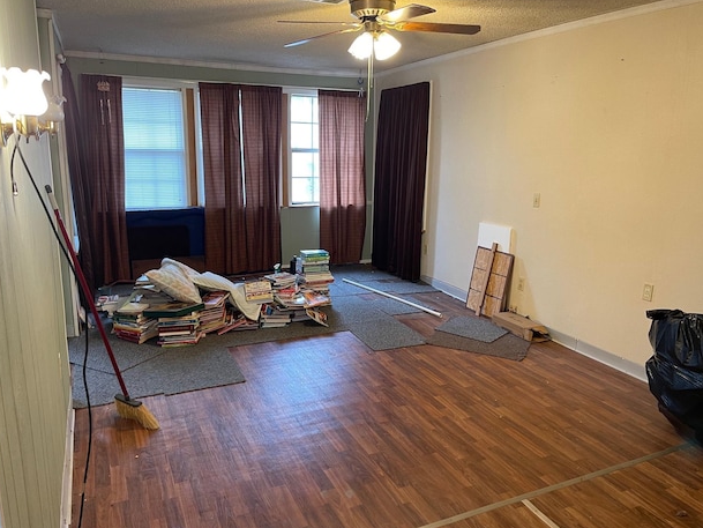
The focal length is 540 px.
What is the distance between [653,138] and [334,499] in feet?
9.67

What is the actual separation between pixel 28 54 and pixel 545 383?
11.2 ft

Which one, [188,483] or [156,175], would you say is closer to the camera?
[188,483]

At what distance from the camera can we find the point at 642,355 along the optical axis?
359 cm

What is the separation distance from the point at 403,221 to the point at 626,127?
2.84 meters

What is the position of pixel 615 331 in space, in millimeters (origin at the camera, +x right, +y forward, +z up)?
(1878, 3784, -475)

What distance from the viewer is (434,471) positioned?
2.56 metres

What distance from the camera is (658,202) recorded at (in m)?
3.44

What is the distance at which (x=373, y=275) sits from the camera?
6.42 meters

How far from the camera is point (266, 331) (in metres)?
4.47

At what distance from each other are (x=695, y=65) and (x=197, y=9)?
3.15 meters

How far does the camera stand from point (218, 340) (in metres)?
4.22

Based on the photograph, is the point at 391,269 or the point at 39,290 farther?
the point at 391,269

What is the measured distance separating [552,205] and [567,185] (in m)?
0.21

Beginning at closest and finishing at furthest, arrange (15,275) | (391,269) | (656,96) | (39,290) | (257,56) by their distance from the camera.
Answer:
(15,275) → (39,290) → (656,96) → (257,56) → (391,269)

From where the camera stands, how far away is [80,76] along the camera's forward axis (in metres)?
5.27

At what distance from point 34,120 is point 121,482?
1.68 meters

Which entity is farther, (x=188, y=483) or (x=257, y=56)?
(x=257, y=56)

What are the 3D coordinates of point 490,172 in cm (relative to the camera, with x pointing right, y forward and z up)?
(128, 494, 84)

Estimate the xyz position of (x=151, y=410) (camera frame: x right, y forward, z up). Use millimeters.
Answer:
(-1150, 3095, -845)

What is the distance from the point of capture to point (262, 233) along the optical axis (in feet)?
20.8

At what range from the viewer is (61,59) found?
179 inches

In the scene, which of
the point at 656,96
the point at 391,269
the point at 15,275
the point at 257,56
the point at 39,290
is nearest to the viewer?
the point at 15,275
